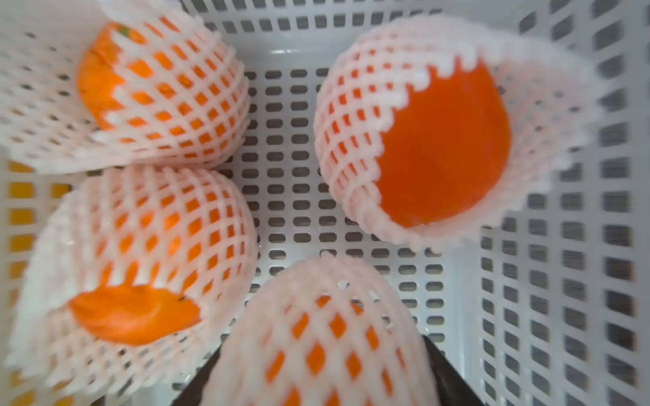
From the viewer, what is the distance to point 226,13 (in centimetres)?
13.8

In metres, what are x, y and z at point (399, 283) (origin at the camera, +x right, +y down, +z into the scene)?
(0.045, 0.046, 0.164)

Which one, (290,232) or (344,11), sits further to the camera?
(290,232)

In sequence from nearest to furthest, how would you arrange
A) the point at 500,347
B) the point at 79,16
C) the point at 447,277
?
the point at 79,16, the point at 500,347, the point at 447,277

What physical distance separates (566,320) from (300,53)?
18.0 centimetres

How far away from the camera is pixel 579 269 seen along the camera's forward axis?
0.334 ft

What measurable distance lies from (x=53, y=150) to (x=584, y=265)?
8.69 inches

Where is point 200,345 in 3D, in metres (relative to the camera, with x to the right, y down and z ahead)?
(-0.053, 0.057, 0.118)

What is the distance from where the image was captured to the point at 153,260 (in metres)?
0.091

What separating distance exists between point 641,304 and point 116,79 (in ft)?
0.640

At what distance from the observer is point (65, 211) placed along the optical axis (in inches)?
3.85

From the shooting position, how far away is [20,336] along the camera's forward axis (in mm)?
92

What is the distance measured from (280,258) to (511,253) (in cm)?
12.7

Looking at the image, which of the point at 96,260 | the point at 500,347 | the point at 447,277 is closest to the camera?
the point at 96,260

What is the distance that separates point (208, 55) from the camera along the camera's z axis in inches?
4.47

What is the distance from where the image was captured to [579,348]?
10.4 cm

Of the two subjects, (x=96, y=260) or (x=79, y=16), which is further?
(x=79, y=16)

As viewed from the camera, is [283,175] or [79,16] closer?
[79,16]

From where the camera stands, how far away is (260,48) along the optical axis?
160 millimetres

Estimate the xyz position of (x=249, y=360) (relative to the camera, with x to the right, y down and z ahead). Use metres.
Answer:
(-0.017, 0.034, 0.063)

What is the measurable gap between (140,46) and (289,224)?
0.107 m

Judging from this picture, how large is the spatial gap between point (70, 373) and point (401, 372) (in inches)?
4.77

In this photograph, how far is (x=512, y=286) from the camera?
0.131m
